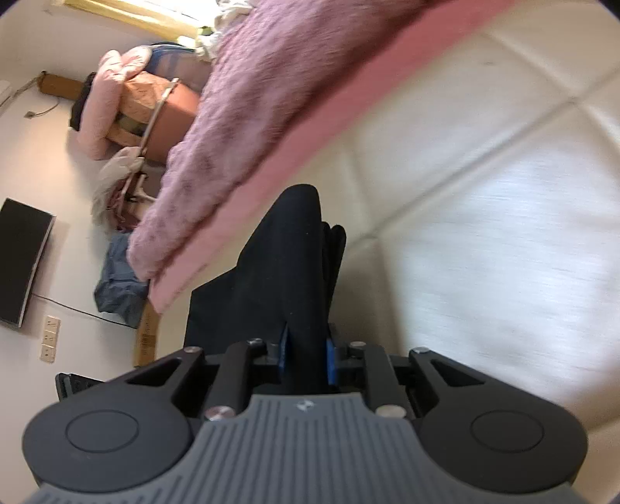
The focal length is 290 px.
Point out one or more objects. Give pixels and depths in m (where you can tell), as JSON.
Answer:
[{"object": "pants", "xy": [287, 271], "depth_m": 0.148}, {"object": "cushion", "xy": [484, 232], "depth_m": 0.147}, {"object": "dark screen", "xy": [21, 259]}]

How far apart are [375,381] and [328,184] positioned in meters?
0.242

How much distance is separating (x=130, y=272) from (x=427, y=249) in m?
1.513

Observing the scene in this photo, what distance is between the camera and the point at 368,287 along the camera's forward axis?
210 mm

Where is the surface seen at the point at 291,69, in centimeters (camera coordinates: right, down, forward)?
(-2.1, -23.3, 29.8)

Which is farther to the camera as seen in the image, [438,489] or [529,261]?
[529,261]

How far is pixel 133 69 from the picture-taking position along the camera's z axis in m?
1.279

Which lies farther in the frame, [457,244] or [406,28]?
[406,28]

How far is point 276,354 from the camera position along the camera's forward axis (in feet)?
0.320

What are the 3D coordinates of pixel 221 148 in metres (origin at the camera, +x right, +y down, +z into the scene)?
(-0.132, -0.170, 0.404)

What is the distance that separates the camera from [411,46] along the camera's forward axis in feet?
0.760

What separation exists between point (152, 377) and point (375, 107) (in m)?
0.292

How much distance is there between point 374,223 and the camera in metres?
0.221

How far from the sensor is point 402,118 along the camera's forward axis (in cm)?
22.5

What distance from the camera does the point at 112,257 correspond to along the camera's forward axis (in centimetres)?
129.7

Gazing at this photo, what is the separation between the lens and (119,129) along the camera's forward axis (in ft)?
4.931

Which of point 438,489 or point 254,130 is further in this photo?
point 254,130

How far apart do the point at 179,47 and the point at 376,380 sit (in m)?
2.271
